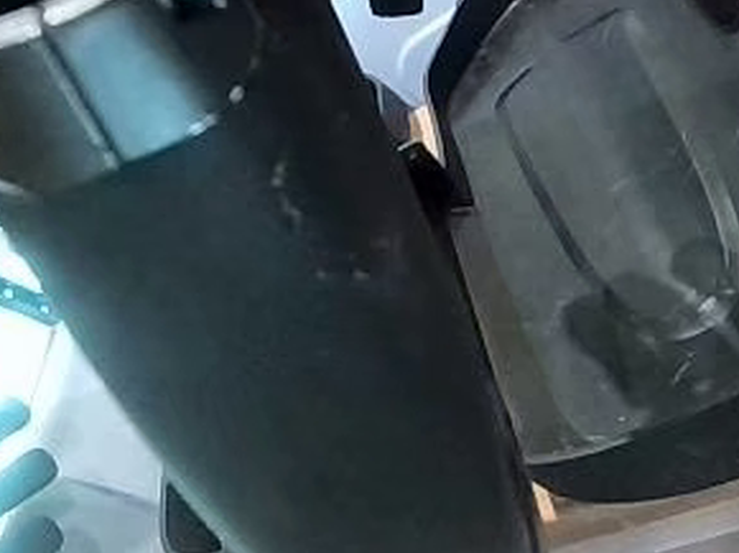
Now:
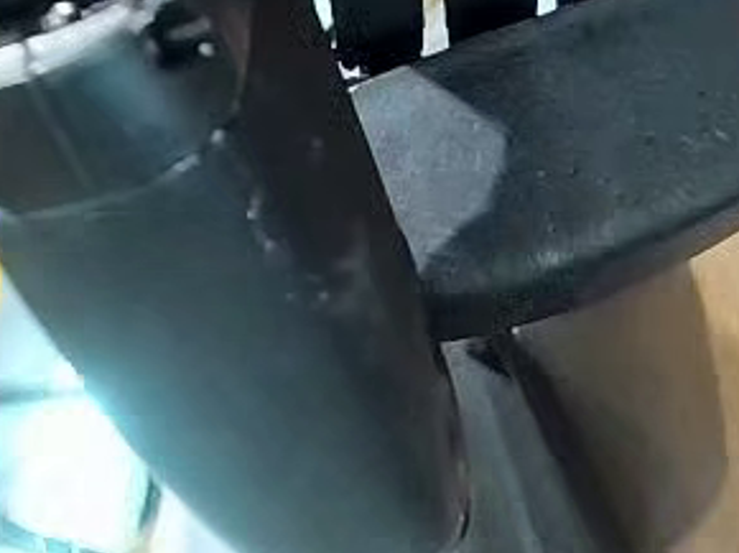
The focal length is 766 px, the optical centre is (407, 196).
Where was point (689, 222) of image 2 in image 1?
moved
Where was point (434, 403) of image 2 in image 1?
on the gripper
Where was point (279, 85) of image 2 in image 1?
on the gripper
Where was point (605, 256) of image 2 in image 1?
moved
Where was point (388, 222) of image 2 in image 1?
on the gripper
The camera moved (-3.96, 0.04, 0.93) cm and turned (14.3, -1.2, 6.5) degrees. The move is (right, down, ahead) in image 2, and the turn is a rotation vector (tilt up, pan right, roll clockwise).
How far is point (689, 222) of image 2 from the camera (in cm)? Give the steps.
Match in image 1: it moved, so can't triangulate
Depth by eye: about 8.7 cm
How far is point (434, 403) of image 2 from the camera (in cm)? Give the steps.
Match in image 1: it moves with the camera, so can't triangulate
Depth by eye: about 8.5 cm
